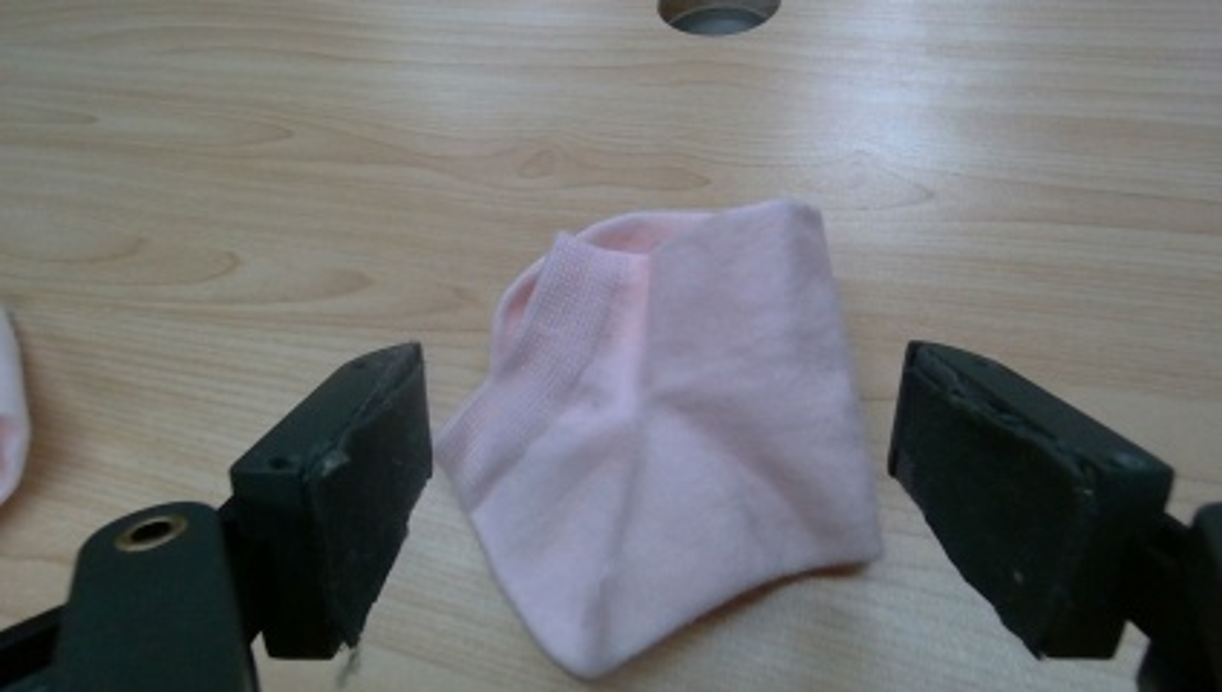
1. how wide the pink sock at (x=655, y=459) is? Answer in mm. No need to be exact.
95 mm
